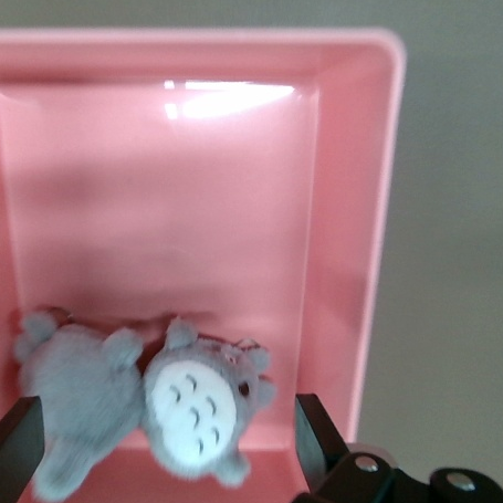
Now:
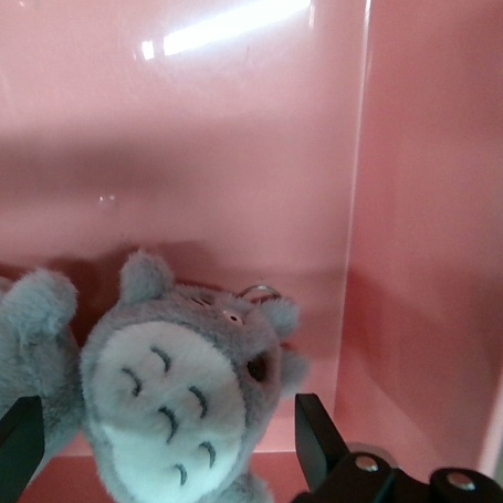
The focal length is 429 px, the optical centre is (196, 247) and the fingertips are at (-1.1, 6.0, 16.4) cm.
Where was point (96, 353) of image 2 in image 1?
[155, 377]
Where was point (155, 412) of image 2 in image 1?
[188, 411]
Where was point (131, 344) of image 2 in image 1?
[174, 373]
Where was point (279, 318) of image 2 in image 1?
[258, 360]
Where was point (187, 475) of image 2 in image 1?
[203, 447]
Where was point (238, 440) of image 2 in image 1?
[231, 429]
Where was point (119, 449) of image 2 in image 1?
[166, 431]
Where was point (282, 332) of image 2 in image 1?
[259, 369]
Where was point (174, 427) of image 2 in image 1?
[197, 420]
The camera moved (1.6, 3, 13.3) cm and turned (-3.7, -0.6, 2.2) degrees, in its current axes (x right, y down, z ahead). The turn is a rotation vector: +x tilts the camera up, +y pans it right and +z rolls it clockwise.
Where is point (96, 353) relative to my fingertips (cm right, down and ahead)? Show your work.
Same point in image 1: (155, 377)
Lens distortion: small
With the camera's turn undone = (155, 377) rotated by (3.7, 0.6, -2.2) degrees = (165, 349)
Shift in x = 165 - 96 = 69 px
Pixels from centre = 165 - 196 = -31 px
Depth = (focal length × move right - pixels from centre × move ahead) / shift = (429 × 1.6 - (-31) × 13.3) / 69 = (686.4 - (-412.3)) / 69 = 1098.7 / 69 = 15.9 cm
Right of the camera = (x - centre x) × depth / focal length = (96 - 196) × 15.9 / 429 = -3.7 cm
Down from the camera = (y - centre y) × depth / focal length = (353 - 247) × 15.9 / 429 = 3.9 cm
Offset = (right, down, depth) - fingertips = (-3.7, 3.9, 15.9) - (-1.1, 6.0, 16.4) = (-2.6, -2.1, -0.5) cm
Would closing now pinch that exact spot? no
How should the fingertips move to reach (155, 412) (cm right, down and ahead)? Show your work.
Same point in image 1: (188, 411)
Lens distortion: small
With the camera's turn undone = (188, 411) rotated by (3.7, 0.6, -2.2) degrees = (198, 380)
Shift in x = 198 - 155 = 43 px
Pixels from centre = 198 - 196 = 2 px
Depth = (focal length × move right - pixels from centre × move ahead) / shift = (429 × 1.6 - 2 × 13.3) / 43 = (686.4 - 26.6) / 43 = 659.8 / 43 = 15.3 cm
Right of the camera = (x - centre x) × depth / focal length = (155 - 196) × 15.3 / 429 = -1.5 cm
Down from the camera = (y - centre y) × depth / focal length = (412 - 247) × 15.3 / 429 = 5.9 cm
Offset = (right, down, depth) - fingertips = (-1.5, 5.9, 15.3) - (-1.1, 6.0, 16.4) = (-0.4, -0.1, -1.1) cm
Would closing now pinch that exact spot? yes
